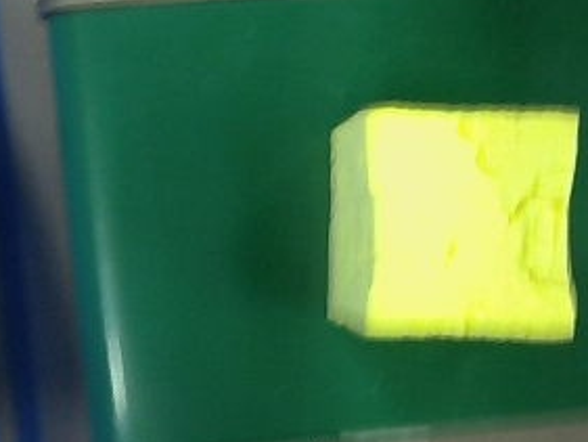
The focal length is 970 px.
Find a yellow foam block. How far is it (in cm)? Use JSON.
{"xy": [450, 197], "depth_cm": 27.8}
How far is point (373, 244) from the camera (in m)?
0.276
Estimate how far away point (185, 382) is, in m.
0.314
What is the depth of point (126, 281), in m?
0.312
